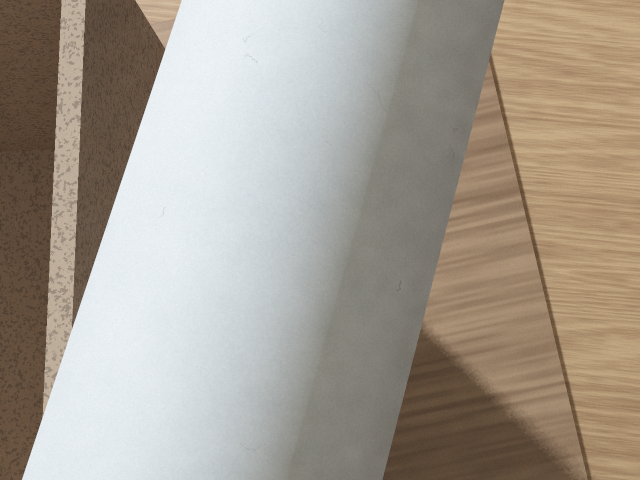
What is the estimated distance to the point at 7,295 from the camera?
78.7cm

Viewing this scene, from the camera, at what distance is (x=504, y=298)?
0.758m

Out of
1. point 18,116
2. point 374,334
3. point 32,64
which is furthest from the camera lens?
point 18,116

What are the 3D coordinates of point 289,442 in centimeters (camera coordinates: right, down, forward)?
(-0.6, 3.9, 32.8)

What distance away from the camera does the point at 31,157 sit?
803 mm

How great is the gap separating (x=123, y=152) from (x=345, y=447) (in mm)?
307

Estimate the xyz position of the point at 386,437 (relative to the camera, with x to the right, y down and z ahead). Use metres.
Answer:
(0.014, 0.041, 0.352)

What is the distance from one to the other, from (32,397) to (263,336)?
459 mm

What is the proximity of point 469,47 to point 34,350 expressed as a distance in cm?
44.4

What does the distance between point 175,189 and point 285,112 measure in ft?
0.090

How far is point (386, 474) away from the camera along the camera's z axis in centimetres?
74.5

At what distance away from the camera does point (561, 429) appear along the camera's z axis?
2.426ft

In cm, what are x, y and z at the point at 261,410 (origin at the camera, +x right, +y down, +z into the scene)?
(-1.1, 3.3, 32.8)

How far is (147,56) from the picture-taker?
66.7 centimetres

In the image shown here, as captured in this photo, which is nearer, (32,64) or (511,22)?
(32,64)

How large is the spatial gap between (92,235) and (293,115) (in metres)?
0.242

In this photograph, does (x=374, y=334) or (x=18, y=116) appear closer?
(x=374, y=334)

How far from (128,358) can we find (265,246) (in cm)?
3.5

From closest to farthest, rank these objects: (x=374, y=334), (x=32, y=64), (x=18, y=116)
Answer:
(x=374, y=334), (x=32, y=64), (x=18, y=116)

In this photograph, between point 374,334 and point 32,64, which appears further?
point 32,64

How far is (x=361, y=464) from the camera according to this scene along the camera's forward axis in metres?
0.341

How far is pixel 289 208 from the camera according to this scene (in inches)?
13.44

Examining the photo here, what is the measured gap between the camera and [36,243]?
79.1 centimetres
